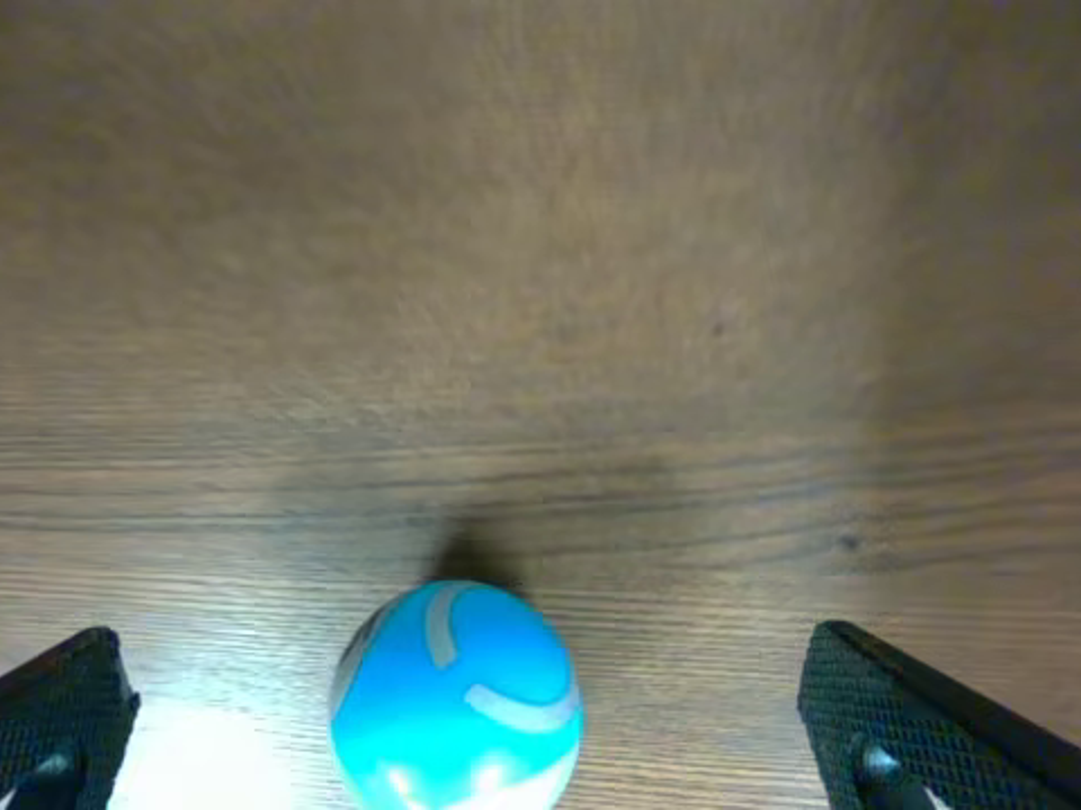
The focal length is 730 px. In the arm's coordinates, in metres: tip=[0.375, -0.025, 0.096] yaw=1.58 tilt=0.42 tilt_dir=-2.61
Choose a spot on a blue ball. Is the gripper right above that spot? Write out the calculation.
Blue ball: at (453, 694)
Going straight down, the gripper lands at: (555, 497)
Offset right in the picture ≈ -0.014 m
Offset up in the picture ≈ -0.032 m
Picture right, in the arm's axes = (cos(yaw), sin(yaw)) = (cos(1.58), sin(1.58)) = (-0.009, 1.000)
Picture up, in the arm's axes = (-sin(yaw), cos(yaw)) = (-1.000, -0.009)
Move = offset right × picture right + offset up × picture up = -0.014 × (-0.009, 1.000) + (-0.032) × (-1.000, -0.009) = (0.032, -0.014) m
Target = tip + move = (0.375, -0.025) + (0.032, -0.014) = (0.407, -0.039) m
Distance to move = √(0.032² + (-0.014)²) = 0.035 m
Lined up (within 0.02 m)? 0.035 ≥ 0.02, so no
